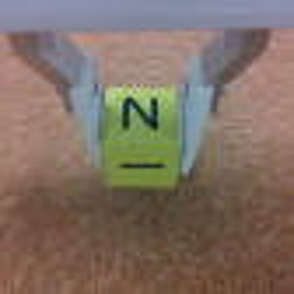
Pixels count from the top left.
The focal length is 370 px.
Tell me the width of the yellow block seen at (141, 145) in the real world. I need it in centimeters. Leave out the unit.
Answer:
3.3
